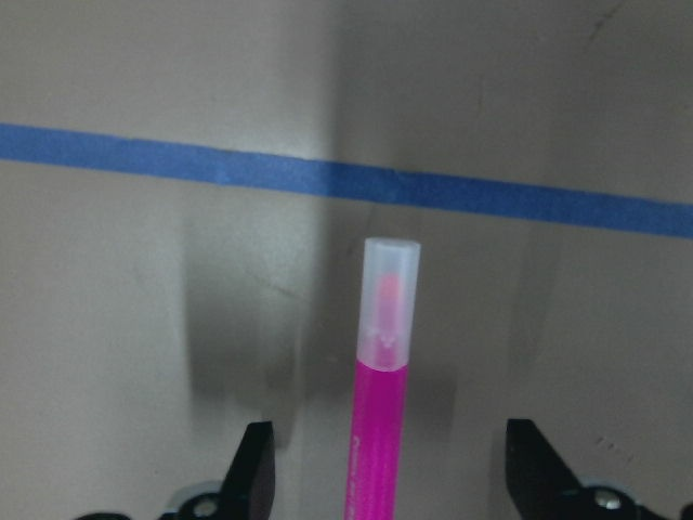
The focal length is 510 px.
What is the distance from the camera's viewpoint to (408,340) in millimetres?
156

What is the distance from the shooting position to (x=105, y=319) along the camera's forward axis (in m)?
0.16

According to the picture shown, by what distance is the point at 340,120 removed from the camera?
0.14 meters

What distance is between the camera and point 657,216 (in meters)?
0.15

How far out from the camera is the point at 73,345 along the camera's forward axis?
0.525 ft

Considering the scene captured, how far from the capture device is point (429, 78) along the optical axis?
0.14m

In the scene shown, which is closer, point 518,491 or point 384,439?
point 518,491

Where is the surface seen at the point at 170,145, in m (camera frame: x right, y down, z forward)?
(-0.052, -0.032, 0.144)

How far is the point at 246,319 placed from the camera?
6.23 inches

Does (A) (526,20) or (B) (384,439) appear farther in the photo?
(B) (384,439)

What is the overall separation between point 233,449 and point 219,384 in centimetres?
2.5

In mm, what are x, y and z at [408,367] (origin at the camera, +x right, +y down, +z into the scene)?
(17, 35, 164)

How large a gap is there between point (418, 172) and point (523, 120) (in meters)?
0.03

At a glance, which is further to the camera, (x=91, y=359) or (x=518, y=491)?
(x=91, y=359)

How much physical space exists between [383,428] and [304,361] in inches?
1.28

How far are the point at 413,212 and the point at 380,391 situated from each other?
0.06m

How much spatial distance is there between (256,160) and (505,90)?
0.238ft

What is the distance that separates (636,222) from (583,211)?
17 millimetres

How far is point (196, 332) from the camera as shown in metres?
0.16

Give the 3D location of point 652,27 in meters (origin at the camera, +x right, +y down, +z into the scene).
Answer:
(0.081, -0.063, 0.137)

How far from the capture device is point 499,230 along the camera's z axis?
0.15 metres
